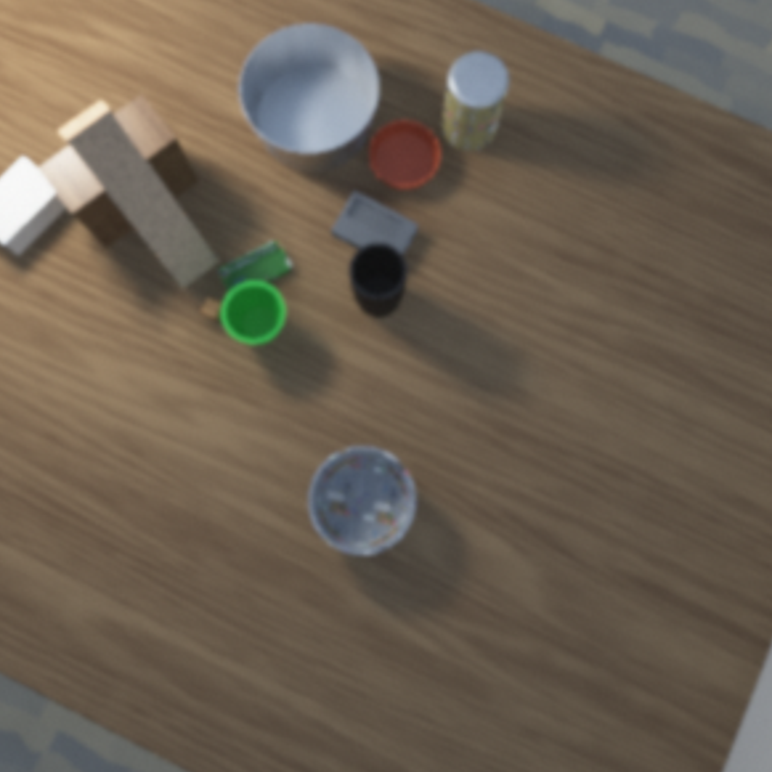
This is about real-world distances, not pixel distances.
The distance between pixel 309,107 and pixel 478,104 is 23.2 cm.
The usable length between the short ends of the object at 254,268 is 7.4 cm.
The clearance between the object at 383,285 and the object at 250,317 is 7.6 cm.
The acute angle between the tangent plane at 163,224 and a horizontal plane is 57 degrees.
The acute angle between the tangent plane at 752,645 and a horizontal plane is 1 degree.
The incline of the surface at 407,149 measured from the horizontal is 1 degree.
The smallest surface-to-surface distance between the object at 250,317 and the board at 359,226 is 10.7 cm.
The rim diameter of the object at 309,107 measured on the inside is 15.7 cm.
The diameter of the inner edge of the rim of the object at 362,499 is 10.9 cm.
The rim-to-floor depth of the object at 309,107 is 7.5 cm.
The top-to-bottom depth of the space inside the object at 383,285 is 10.3 cm.
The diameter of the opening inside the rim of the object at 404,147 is 8.0 cm.
